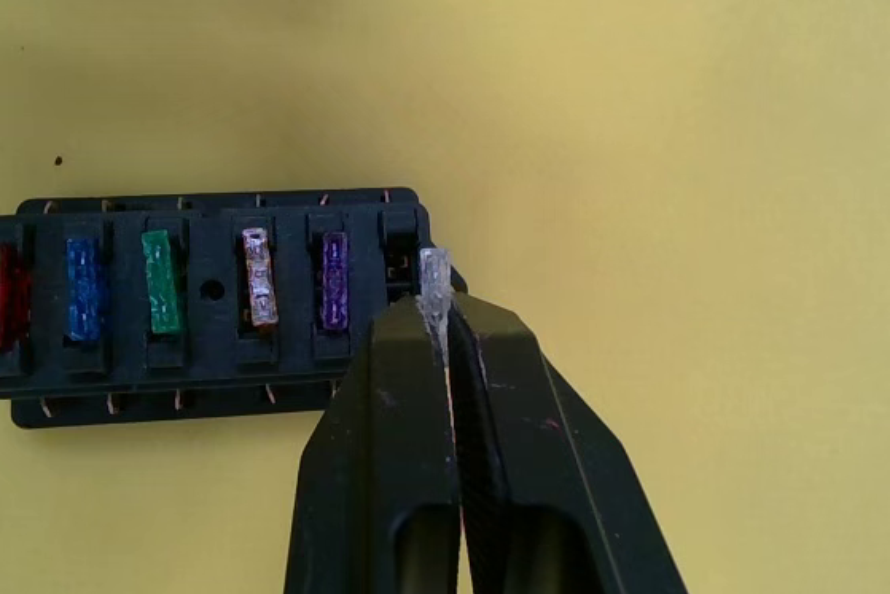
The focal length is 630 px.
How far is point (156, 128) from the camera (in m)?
0.152
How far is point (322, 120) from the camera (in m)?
0.157
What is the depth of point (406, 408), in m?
0.067
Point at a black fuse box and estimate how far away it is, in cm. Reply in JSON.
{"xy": [223, 367], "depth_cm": 12.2}
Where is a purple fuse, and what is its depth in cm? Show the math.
Position in the image: (336, 244)
Endpoints: (335, 233), (335, 330)
Apparent span = 330 - 233 = 97 px
Real span ~ 1.9 cm
Distance = focal length * real span / apparent span = 630 * 1.9 / 97 = 12.3 cm
